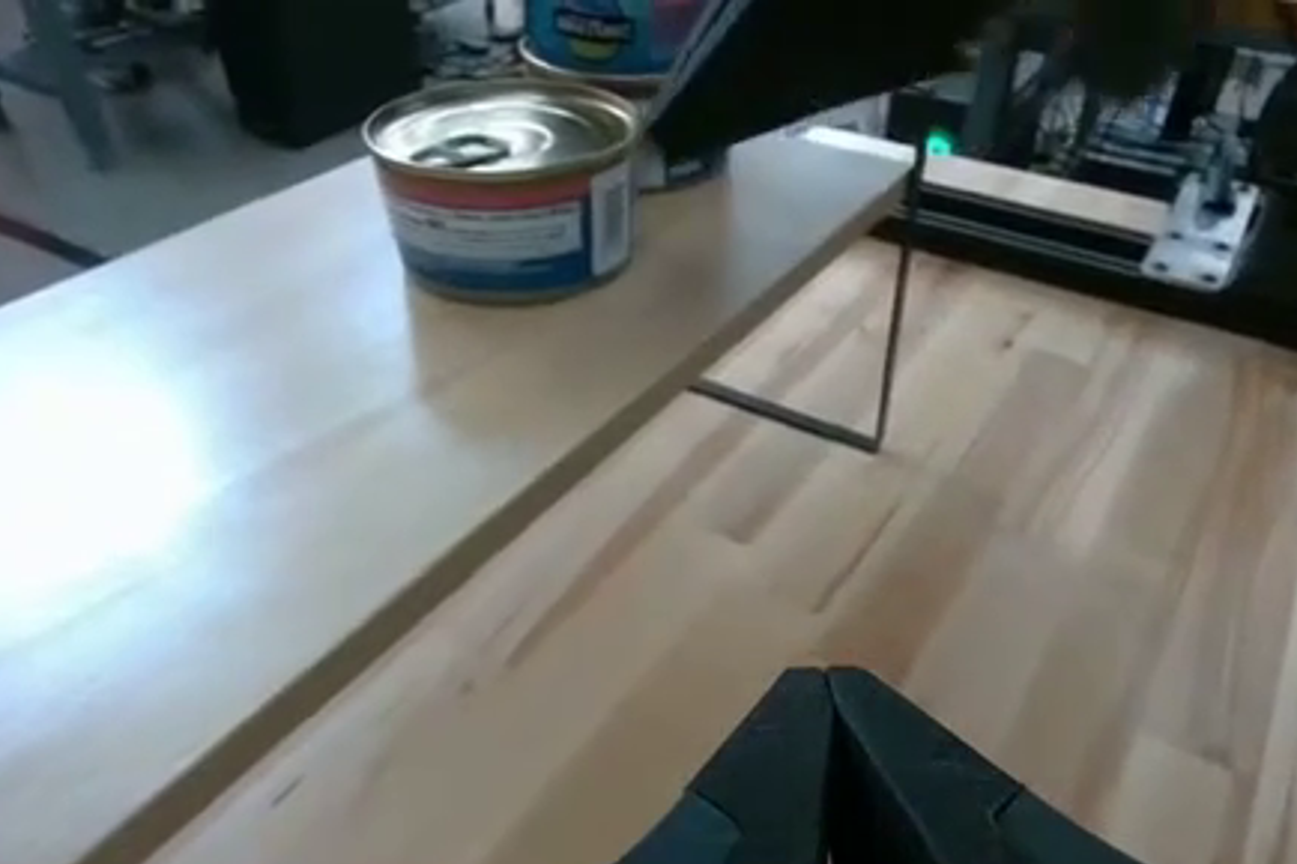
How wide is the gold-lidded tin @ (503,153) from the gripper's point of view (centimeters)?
7.4 centimeters

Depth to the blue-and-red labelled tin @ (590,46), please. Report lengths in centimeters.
33.0 centimeters

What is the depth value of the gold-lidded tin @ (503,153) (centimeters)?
28.9 centimeters

